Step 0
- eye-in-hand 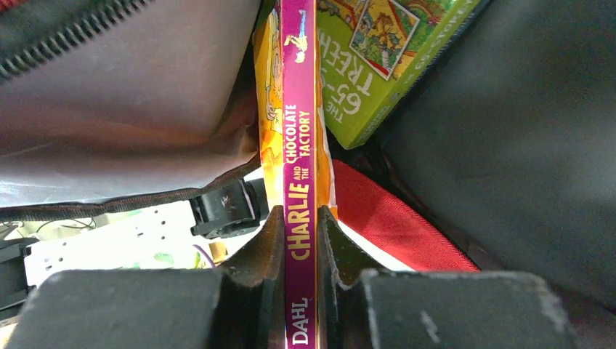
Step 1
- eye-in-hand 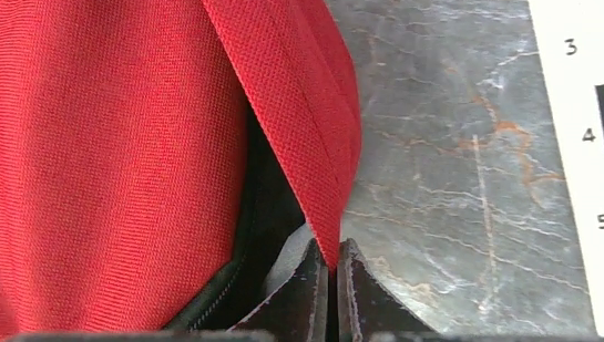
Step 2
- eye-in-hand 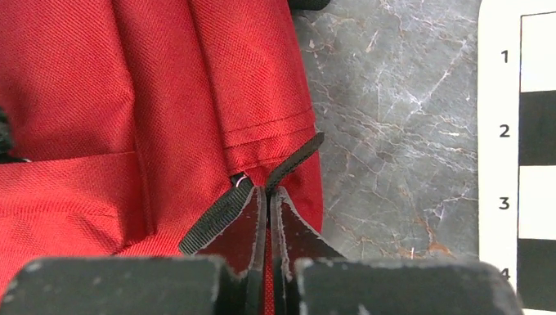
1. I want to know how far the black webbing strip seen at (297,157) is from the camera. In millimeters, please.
140 mm
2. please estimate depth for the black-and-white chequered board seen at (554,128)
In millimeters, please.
173 mm
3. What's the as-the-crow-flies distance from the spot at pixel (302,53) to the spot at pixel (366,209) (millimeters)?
98 mm
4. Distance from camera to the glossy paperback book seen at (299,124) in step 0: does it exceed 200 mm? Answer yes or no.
no
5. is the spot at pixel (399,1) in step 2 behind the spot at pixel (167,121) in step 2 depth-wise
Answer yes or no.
yes
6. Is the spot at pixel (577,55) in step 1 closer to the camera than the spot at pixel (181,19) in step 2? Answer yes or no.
no
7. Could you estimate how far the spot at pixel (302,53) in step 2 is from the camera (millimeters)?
206 mm
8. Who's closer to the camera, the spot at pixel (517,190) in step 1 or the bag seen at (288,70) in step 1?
the bag seen at (288,70) in step 1
